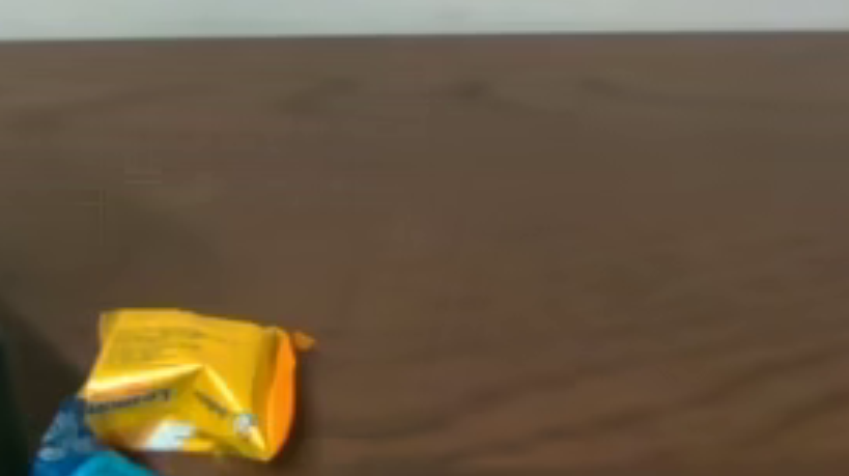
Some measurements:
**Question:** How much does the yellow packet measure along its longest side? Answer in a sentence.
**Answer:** It's about 6.2 cm long.

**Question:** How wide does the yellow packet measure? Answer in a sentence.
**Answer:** It measures about 4.1 cm.

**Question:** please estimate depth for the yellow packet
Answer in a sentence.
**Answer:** Its depth is about 30.8 cm.

